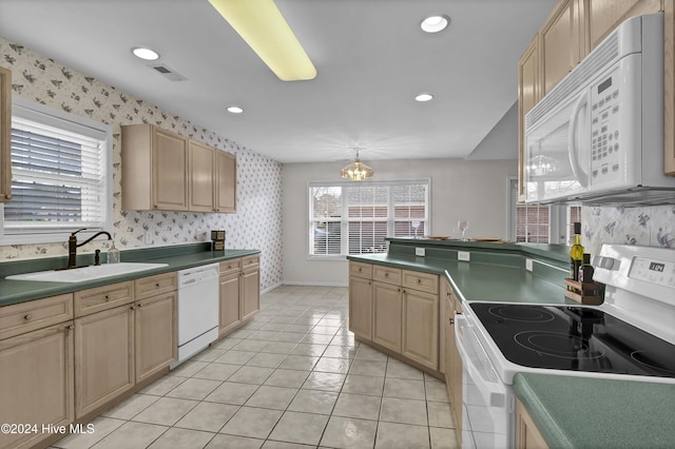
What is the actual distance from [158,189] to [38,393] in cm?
185

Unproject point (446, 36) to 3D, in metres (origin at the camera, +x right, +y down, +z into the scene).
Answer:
(0.72, -1.25, 2.21)

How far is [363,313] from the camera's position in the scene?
354 cm

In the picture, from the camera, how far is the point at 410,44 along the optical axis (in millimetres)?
2312

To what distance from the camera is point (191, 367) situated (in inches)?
119

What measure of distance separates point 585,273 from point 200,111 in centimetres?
377

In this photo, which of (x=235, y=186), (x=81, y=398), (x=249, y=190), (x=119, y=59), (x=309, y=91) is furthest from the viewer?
(x=249, y=190)

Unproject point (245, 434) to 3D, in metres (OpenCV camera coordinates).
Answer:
(-0.57, 1.29, 2.04)

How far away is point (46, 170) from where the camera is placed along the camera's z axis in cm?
260

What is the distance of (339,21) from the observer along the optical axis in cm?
205

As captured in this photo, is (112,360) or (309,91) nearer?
(112,360)

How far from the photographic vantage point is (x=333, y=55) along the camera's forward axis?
8.06 ft

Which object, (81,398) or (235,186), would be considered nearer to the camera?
(81,398)

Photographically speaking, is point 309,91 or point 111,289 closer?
point 111,289

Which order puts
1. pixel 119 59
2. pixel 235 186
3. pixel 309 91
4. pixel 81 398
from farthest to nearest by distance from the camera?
1. pixel 235 186
2. pixel 309 91
3. pixel 119 59
4. pixel 81 398

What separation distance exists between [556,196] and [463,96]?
7.36ft

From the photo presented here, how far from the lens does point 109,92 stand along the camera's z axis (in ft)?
10.0

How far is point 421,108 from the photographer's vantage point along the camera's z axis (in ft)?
11.8

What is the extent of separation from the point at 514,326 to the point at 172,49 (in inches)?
106

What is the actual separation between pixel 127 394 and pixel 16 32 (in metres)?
2.60

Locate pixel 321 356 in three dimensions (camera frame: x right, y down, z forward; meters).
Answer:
(-0.16, 1.28, 3.23)

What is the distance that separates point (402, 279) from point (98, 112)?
3108mm

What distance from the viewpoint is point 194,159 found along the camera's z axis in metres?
3.69
